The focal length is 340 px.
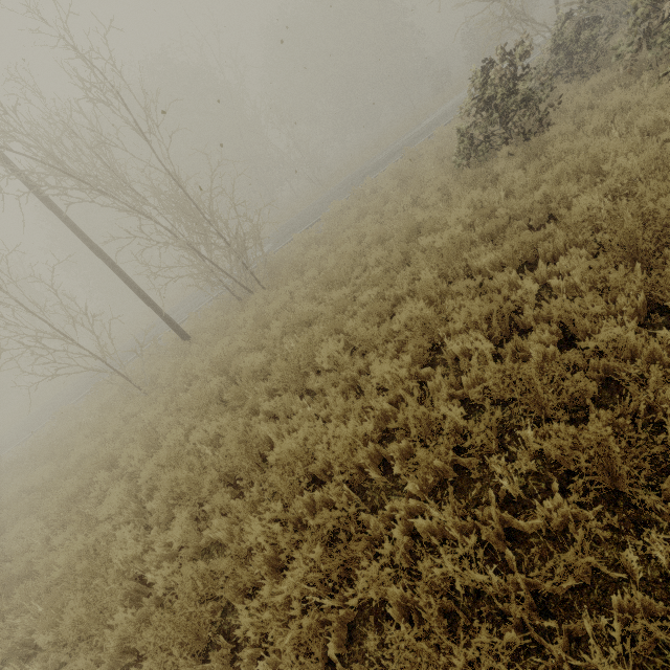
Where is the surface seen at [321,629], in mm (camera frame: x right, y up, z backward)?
(-118, -2649, -3012)

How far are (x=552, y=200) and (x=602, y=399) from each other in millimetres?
4496

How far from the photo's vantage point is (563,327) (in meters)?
4.25

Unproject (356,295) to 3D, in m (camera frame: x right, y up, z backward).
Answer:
(0.52, 0.94, -8.04)

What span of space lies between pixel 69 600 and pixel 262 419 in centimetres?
367

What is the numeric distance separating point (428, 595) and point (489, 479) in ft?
4.13

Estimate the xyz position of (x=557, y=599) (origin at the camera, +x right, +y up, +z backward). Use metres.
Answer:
(1.63, -1.94, -2.46)

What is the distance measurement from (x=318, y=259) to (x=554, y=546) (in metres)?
10.1

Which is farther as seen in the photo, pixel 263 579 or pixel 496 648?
pixel 263 579

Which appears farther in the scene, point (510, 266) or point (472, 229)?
point (472, 229)

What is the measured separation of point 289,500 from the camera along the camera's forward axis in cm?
420

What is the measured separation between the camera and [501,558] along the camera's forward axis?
9.26ft

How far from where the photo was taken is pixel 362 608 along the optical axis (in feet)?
10.2

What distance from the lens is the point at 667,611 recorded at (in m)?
2.05

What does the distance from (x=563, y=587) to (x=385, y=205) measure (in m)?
11.7

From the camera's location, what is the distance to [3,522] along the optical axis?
9383mm

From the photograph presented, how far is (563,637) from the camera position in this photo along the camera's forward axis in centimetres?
217

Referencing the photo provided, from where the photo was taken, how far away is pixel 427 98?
113 feet

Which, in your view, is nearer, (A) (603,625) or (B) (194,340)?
(A) (603,625)

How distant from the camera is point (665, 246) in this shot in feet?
14.1

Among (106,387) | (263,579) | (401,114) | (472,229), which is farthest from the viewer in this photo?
(401,114)

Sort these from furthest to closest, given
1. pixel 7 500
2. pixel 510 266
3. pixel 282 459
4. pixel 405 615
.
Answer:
pixel 7 500 → pixel 510 266 → pixel 282 459 → pixel 405 615
